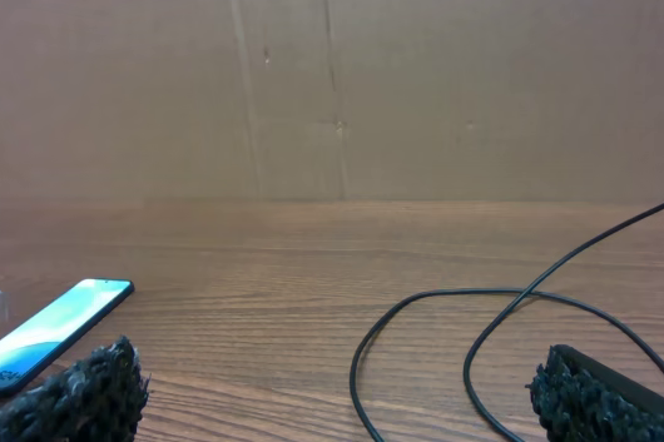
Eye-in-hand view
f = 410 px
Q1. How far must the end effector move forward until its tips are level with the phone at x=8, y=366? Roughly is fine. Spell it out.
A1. twenty centimetres

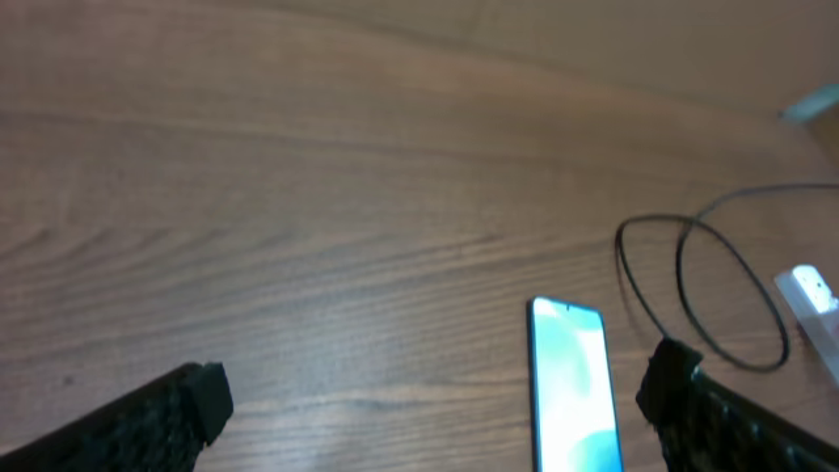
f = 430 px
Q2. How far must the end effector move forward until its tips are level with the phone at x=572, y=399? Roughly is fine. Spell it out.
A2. seventeen centimetres

